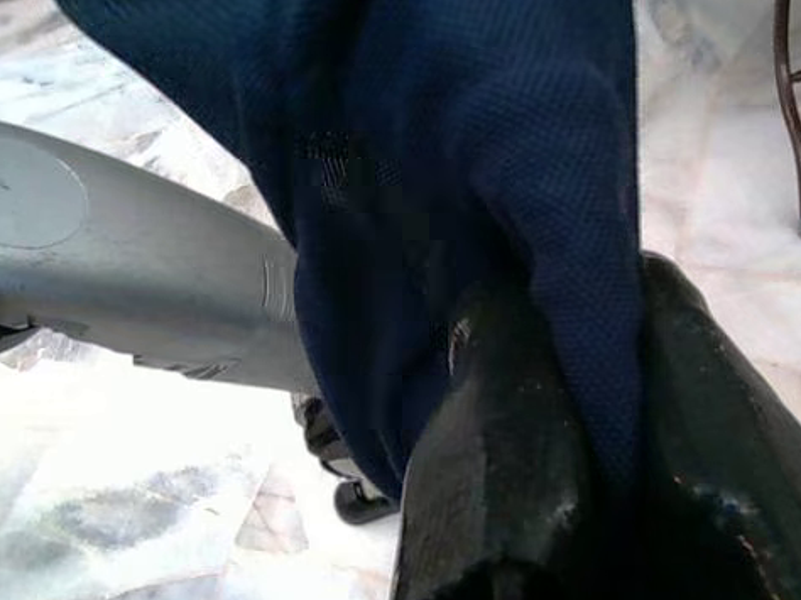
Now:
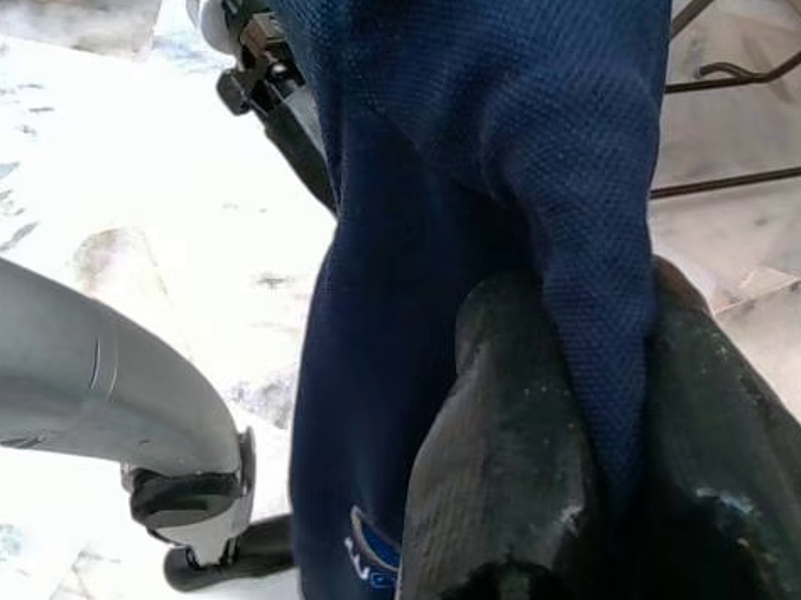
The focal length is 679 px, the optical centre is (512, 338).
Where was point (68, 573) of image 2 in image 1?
[251, 511]
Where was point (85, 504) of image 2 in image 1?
[256, 446]
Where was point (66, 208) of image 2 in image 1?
[203, 166]
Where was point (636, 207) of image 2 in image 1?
on the gripper
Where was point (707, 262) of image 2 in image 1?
out of view
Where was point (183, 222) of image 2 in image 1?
hidden
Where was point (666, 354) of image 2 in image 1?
on the gripper
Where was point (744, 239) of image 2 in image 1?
out of view
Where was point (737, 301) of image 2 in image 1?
out of view
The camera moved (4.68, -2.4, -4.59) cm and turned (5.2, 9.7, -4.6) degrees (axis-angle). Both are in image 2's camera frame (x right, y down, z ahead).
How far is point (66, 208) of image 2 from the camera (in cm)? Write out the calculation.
Same point in image 1: (203, 166)
Lens distortion: small
Corrected for the turn = (203, 166) rotated by (-5.2, -9.7, 4.6) degrees = (74, 186)
Shift in y = 186 - 208 = -22 px
Pixels from centre = 186 - 338 = -152 px
Depth = (focal length * move down - pixels from centre * move ahead) / shift = (679 * (-2.4) - (-152) * (-4.59)) / (-22) = (-1629.6 - 697.68) / (-22) = -2327.28 / (-22) = 105.8 cm
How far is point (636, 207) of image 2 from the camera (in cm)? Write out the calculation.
Same point in image 1: it moves with the camera, so can't triangulate
Depth by eye ~ 6.5 cm
